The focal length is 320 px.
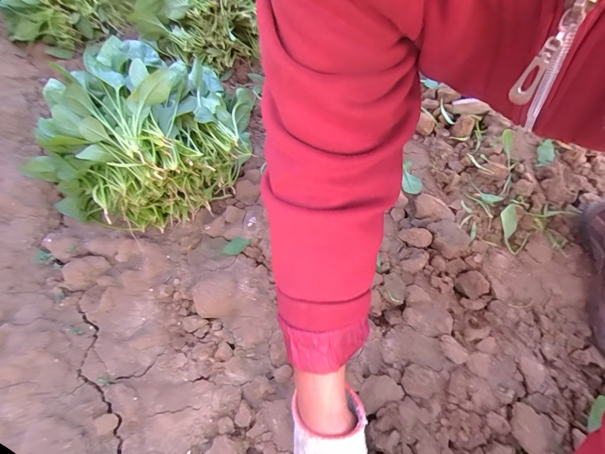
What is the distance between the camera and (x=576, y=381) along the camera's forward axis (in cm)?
47.9

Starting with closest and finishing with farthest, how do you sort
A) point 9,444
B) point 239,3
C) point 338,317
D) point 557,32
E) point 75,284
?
1. point 557,32
2. point 338,317
3. point 9,444
4. point 75,284
5. point 239,3

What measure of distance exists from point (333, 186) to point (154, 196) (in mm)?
392

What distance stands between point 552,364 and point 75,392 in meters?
0.689

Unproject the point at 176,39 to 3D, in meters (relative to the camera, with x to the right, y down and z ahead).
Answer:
(-0.317, -0.473, 0.816)

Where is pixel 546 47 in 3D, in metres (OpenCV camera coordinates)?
(0.107, -0.079, 0.142)

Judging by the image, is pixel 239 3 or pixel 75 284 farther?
pixel 239 3

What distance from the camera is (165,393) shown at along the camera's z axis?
1.549ft

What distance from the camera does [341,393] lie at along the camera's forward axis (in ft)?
1.029

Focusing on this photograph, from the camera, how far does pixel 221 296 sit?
1.637ft

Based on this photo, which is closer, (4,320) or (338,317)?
(338,317)

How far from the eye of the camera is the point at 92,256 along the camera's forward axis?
1.789 ft

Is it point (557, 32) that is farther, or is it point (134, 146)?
point (134, 146)

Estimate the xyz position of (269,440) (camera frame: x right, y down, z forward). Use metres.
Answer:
(-0.044, 0.285, 0.433)

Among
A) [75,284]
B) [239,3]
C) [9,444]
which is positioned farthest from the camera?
[239,3]

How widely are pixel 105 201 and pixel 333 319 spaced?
1.364 feet

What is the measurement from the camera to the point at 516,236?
0.568 m

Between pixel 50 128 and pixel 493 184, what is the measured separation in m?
0.793

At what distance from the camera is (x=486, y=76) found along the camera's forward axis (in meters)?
0.221

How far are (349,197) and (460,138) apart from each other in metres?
0.516

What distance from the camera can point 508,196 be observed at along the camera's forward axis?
59.6 centimetres

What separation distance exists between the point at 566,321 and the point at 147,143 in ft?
2.331

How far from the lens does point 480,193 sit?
2.030 feet
